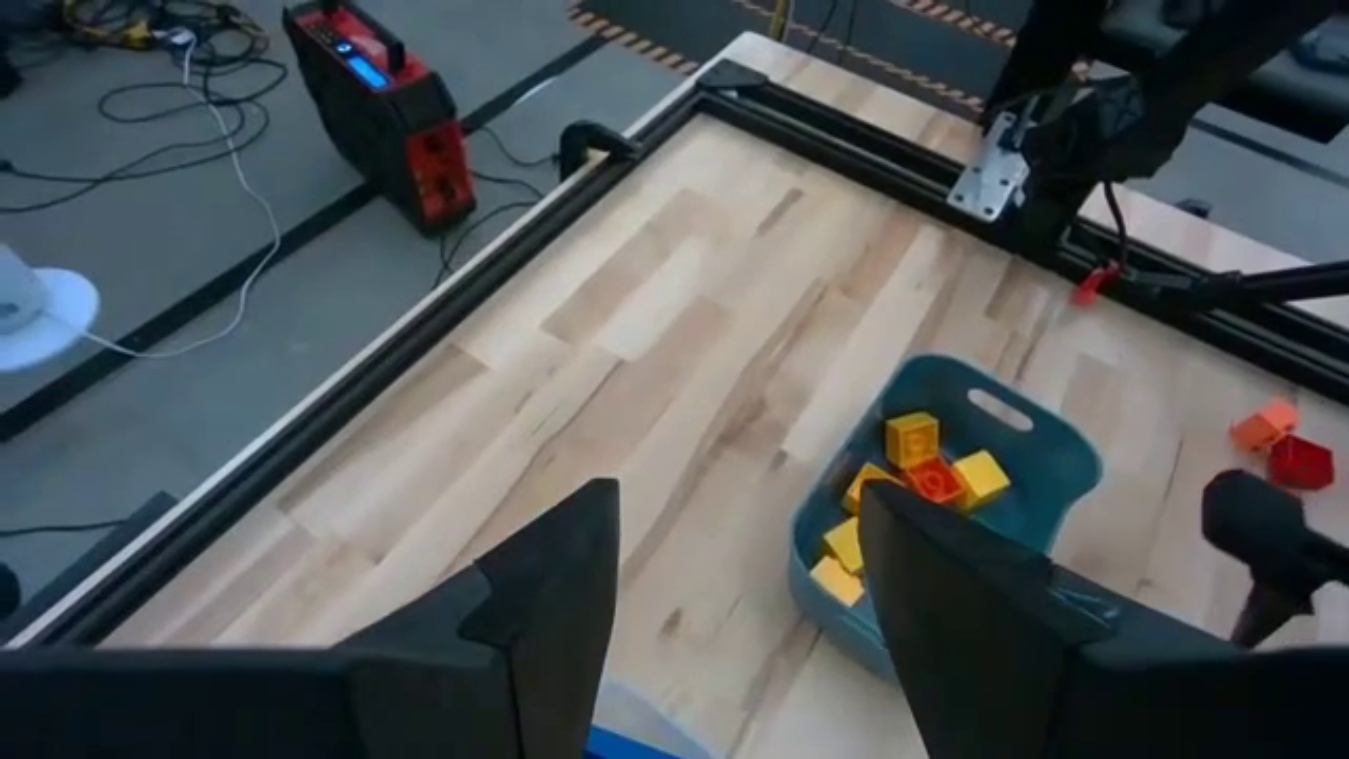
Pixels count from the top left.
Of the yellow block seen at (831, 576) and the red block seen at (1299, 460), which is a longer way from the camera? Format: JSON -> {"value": "red block"}
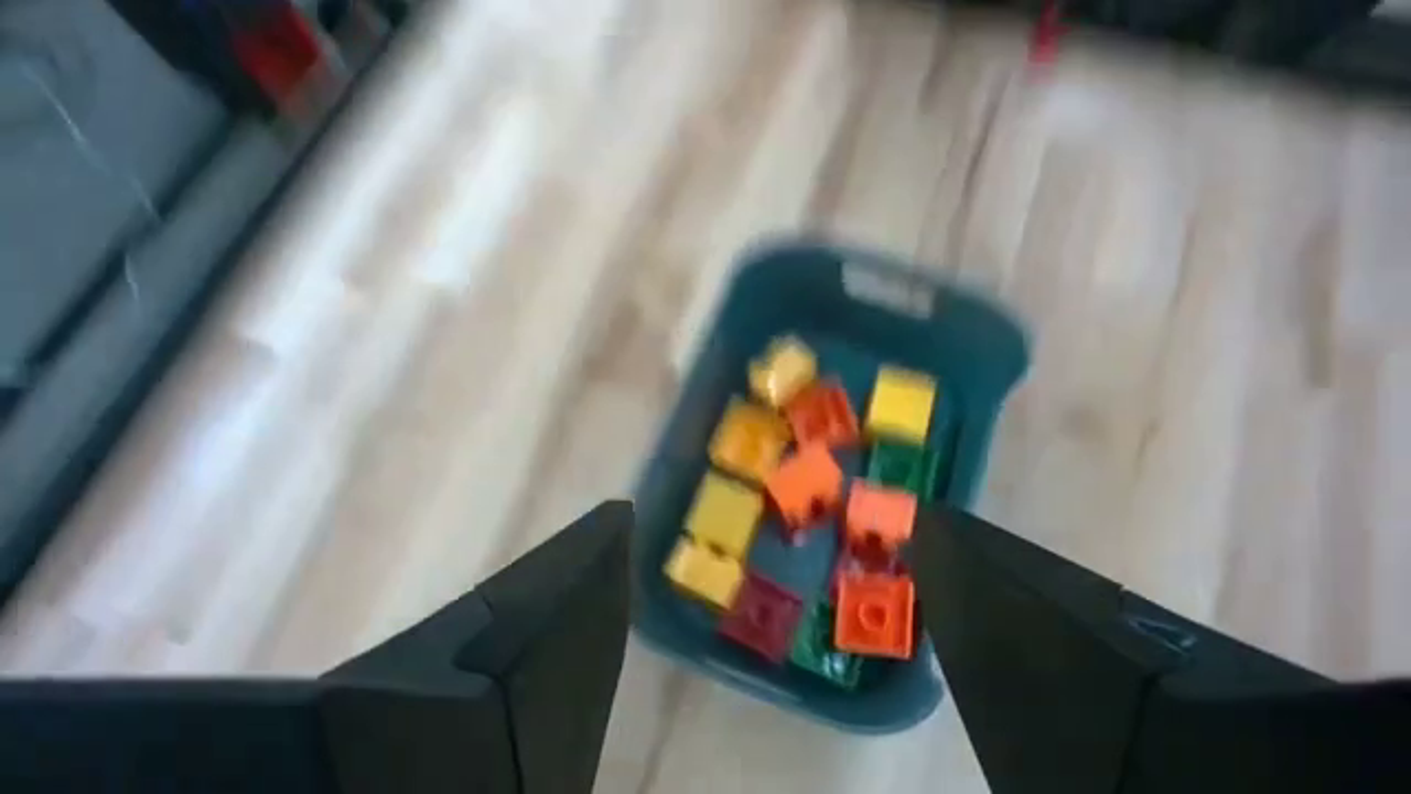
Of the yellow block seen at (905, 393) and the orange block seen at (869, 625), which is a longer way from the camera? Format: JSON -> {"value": "yellow block"}
